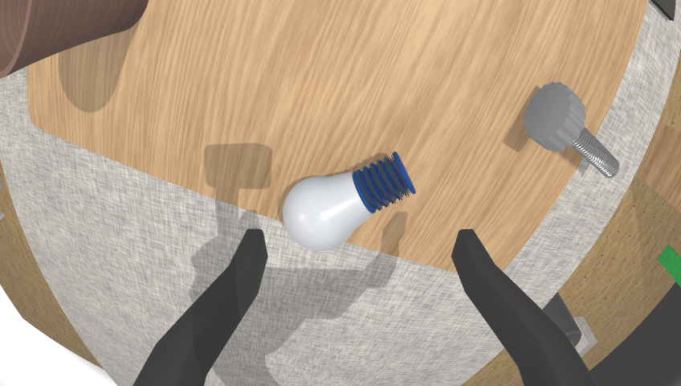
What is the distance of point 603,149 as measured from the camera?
0.452 feet

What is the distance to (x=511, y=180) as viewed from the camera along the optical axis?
7.00 inches

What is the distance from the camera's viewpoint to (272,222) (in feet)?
0.652

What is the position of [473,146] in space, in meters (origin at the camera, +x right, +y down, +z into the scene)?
(0.081, -0.028, 0.167)

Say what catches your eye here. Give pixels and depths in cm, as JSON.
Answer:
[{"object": "bulb", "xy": [342, 203], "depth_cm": 14.8}, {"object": "bolt", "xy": [564, 125], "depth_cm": 11.9}]

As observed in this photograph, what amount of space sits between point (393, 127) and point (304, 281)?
0.454 ft

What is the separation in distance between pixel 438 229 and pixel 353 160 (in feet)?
0.259

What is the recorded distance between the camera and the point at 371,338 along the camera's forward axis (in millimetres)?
269

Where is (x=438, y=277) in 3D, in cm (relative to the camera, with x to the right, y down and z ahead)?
(8.0, 6.8, 22.4)

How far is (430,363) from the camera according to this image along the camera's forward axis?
0.300m

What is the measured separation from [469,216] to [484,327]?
0.518 feet

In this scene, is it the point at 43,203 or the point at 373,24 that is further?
the point at 43,203

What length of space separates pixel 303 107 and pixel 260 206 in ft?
0.238

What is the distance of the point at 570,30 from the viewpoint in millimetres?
124

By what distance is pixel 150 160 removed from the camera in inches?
6.86

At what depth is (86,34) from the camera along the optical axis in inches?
3.51

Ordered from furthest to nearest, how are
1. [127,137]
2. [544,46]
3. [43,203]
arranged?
[43,203]
[127,137]
[544,46]

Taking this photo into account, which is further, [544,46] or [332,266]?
[332,266]
